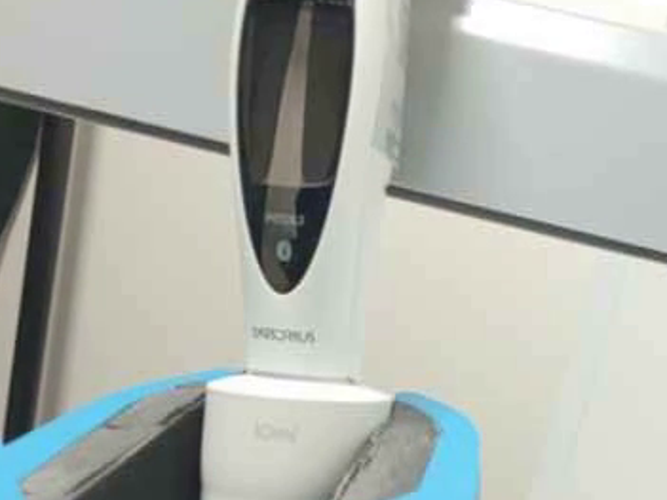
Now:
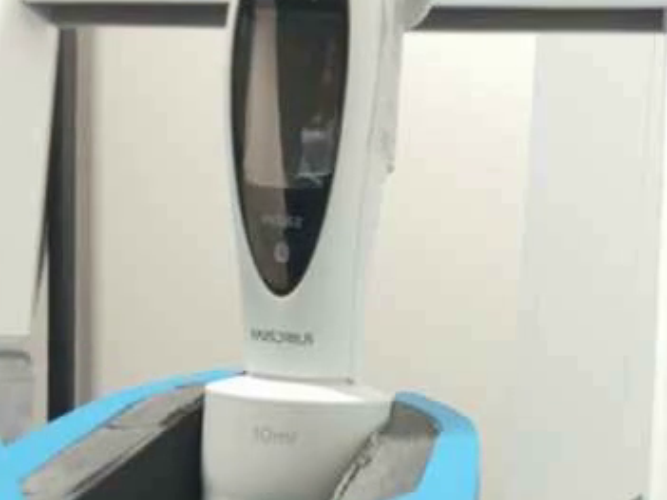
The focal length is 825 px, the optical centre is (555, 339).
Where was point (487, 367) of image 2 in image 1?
[507, 380]
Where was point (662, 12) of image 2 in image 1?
out of view
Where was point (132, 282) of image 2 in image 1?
[136, 205]
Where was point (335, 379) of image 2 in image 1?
moved
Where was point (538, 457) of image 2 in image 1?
out of view
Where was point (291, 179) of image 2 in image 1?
moved
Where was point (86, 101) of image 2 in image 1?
out of view
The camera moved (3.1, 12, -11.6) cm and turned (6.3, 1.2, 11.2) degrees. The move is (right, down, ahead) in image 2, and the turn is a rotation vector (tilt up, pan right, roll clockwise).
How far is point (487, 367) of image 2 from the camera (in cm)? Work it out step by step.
In image 1: (507, 380)
Lens distortion: small
With the camera's turn undone = (507, 380) rotated by (-6.3, -1.2, -11.2) degrees = (507, 482)
Parallax in y = 482 - 367 = 115 px
Pixels from centre = 482 - 339 = 143 px
Depth = (focal length * move down - pixels from centre * move ahead) / parallax = (825 * 12 - 143 * (-11.6)) / 115 = (9900 - (-1658.8)) / 115 = 11558.8 / 115 = 100.5 cm
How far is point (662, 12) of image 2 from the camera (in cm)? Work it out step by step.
In image 1: out of view, so can't triangulate
Depth by eye: about 30.8 cm
